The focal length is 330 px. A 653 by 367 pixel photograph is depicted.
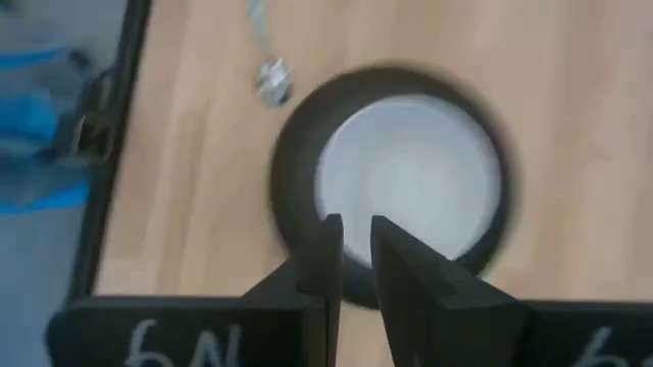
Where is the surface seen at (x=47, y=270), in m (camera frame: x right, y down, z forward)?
(-0.327, 0.103, 0.385)

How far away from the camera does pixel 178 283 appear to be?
1.200 ft

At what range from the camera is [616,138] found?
36.0 centimetres

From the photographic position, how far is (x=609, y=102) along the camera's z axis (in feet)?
1.19

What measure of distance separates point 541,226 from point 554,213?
21 millimetres

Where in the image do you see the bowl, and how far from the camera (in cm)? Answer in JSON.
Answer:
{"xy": [409, 174], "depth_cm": 33.3}

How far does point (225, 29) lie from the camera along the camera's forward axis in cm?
38.4

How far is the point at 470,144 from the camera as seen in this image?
0.30 m

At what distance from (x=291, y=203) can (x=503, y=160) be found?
22.1 centimetres

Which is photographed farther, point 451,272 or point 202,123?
point 202,123

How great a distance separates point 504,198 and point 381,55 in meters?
0.20

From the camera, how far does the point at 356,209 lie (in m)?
0.33

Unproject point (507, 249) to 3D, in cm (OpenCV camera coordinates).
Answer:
(19.6, 7.2, 35.6)

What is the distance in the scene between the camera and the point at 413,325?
7.0 centimetres

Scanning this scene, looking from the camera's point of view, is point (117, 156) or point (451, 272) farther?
point (117, 156)

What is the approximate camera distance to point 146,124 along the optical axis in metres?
0.38

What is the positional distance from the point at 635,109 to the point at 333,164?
0.35 meters

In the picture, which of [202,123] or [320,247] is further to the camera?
[202,123]
